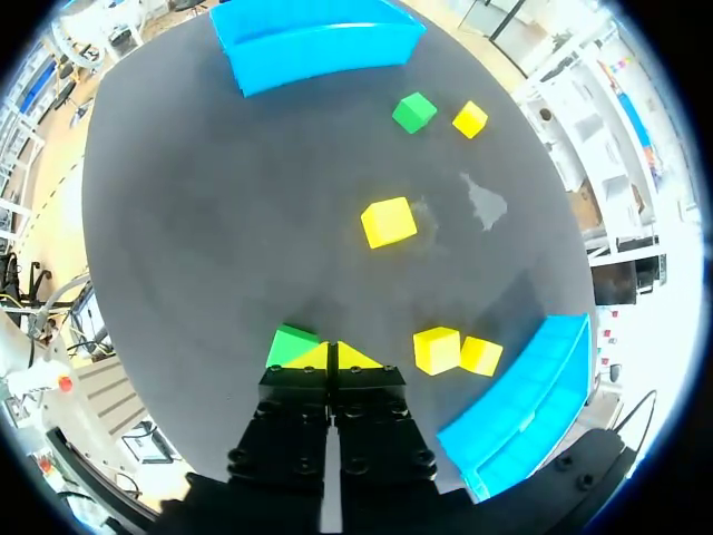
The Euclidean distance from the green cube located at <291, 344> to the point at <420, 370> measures 4.6 inches.
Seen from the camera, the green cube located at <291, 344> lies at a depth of 5.8 inches.
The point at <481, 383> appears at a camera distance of 7.6 inches.
